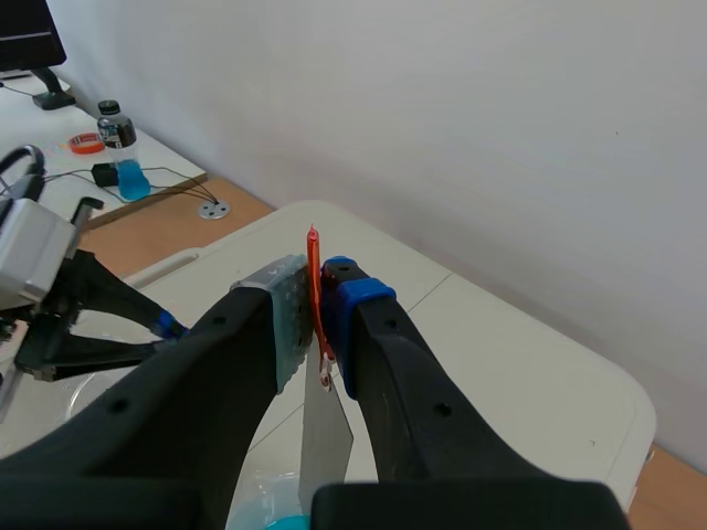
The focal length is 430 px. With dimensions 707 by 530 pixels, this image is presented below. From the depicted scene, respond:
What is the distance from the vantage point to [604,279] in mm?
607

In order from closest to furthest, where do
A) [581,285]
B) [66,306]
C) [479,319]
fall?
1. [66,306]
2. [479,319]
3. [581,285]

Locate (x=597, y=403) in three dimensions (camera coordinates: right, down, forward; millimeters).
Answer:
(254, 151, 459)

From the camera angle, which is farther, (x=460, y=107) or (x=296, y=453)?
(x=460, y=107)

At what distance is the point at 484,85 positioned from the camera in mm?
583

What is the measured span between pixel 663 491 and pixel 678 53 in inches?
21.03

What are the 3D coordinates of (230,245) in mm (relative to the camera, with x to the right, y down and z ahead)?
(-180, -23, 601)

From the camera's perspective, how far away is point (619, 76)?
1.575ft

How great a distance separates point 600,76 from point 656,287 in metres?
0.283

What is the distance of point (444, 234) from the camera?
2.482 ft

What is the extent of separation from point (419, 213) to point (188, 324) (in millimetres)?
436

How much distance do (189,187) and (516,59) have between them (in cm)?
85.1

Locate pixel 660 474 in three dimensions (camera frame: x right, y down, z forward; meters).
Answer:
(0.405, 0.286, 0.576)

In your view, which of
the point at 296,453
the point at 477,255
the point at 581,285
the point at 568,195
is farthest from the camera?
the point at 477,255

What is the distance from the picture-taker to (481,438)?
0.197ft

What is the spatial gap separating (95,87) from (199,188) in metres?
0.631

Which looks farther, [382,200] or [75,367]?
[382,200]

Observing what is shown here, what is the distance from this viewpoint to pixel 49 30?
115.3cm

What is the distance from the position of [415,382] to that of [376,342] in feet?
0.048

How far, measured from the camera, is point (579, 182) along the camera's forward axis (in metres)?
0.565

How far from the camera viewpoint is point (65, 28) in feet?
4.248

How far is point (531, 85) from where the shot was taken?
1.785 feet

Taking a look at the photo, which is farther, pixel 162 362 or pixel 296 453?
pixel 296 453
